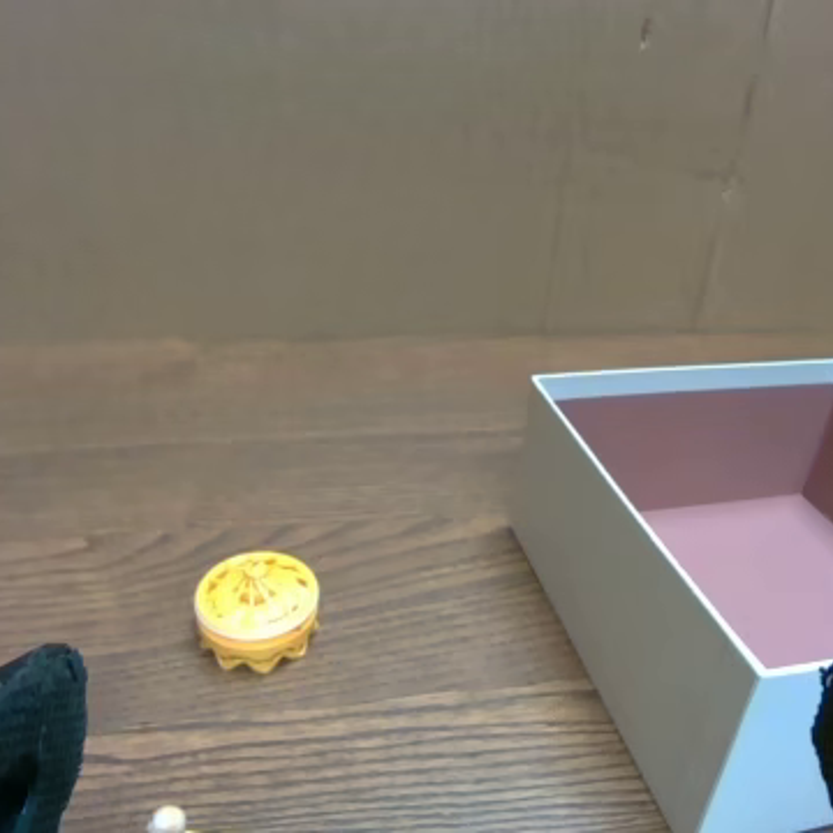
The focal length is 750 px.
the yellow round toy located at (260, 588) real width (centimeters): 4.9
